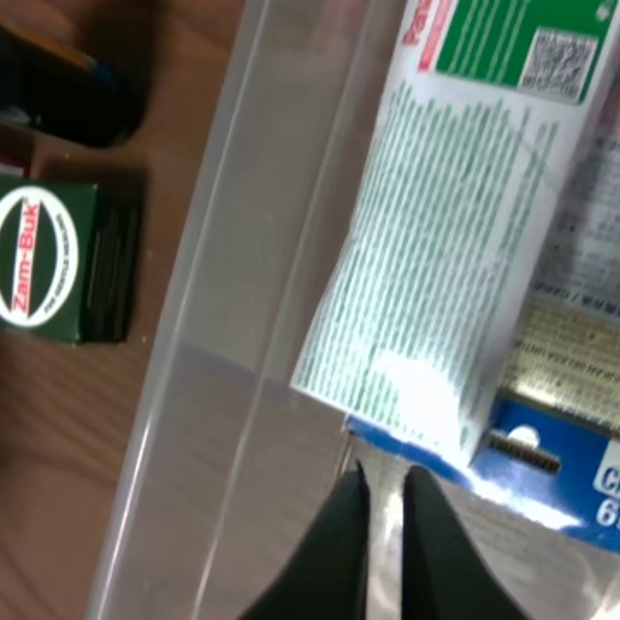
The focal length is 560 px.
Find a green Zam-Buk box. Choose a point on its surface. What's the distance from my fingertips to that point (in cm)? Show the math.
Where the fingertips would meet: pixel (382, 512), depth ≈ 9.5 cm
Green Zam-Buk box: pixel (57, 235), depth ≈ 21.4 cm
Forward = object depth - fingertip depth = 21.4 - 9.5 = 11.9 cm
Right of the fingertips ≈ -12.6 cm
Down from the fingertips ≈ -6.3 cm
Distance = sqrt(forward^2 + right^2 + down^2) = sqrt(11.9^2 + (-12.6)^2 + (-6.3)^2) = 18.4 cm
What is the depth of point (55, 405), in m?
0.25
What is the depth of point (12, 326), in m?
0.22
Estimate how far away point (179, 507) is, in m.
0.23
